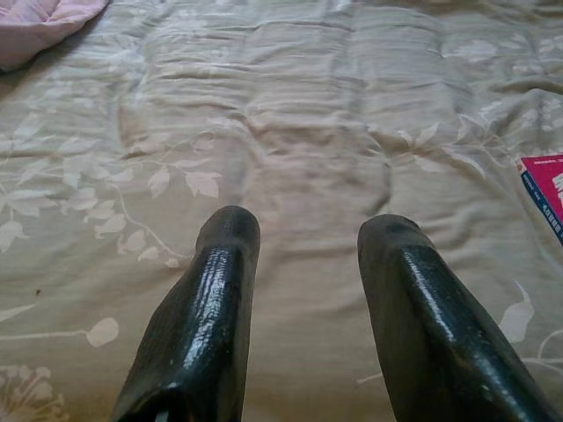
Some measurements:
| farther of the point at column 418, row 128 and the point at column 288, row 224 | point at column 418, row 128 |
| the point at column 64, row 183 distance to camera (cm) | 33.5 |
| depth gap the point at column 412, row 72 vs the point at column 467, row 272 (cm) | 17.6 |
| the point at column 435, row 153 depth from viewpoint (cm) | 37.6 |
| the point at column 103, row 204 distance to camera (cm) | 32.3 |
| true distance the point at column 412, row 72 to the point at column 64, row 183 (cm) | 43.5 |
